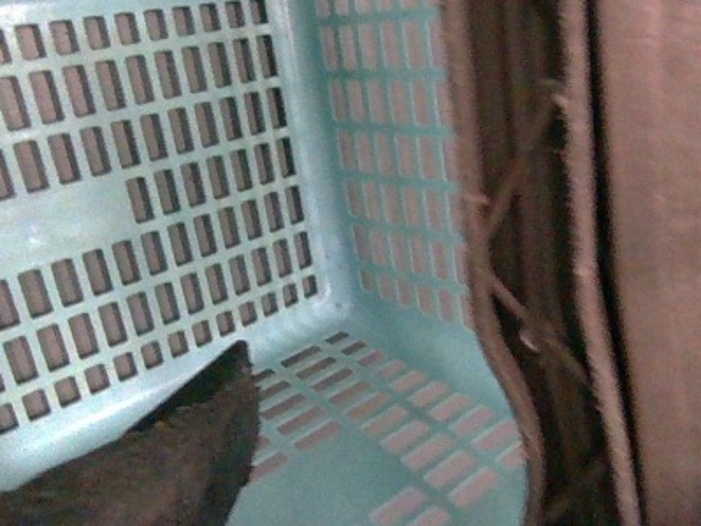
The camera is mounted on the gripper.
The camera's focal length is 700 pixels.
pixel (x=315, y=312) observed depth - 0.422 metres
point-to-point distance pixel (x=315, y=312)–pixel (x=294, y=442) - 0.098 metres
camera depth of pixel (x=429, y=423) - 0.344 metres
